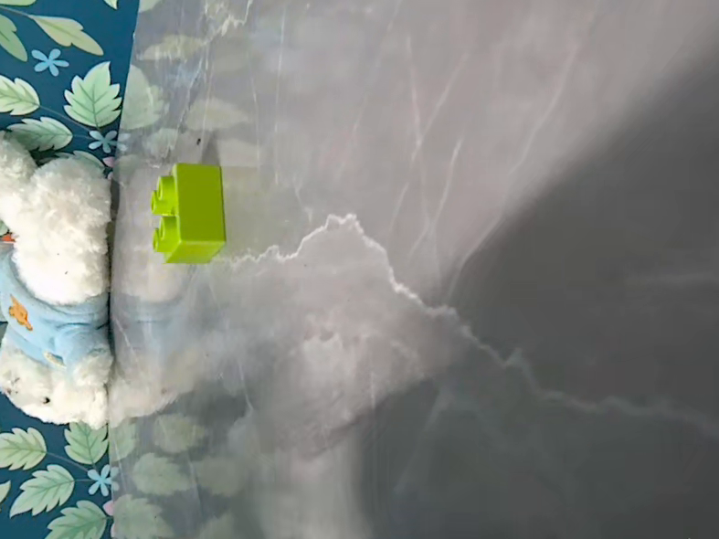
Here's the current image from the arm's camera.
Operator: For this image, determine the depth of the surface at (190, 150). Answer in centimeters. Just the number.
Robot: 28.1
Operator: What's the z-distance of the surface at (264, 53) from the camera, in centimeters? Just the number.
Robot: 20.4
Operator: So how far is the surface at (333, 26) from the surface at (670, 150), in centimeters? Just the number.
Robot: 10.2
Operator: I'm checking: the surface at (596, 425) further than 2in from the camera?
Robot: yes
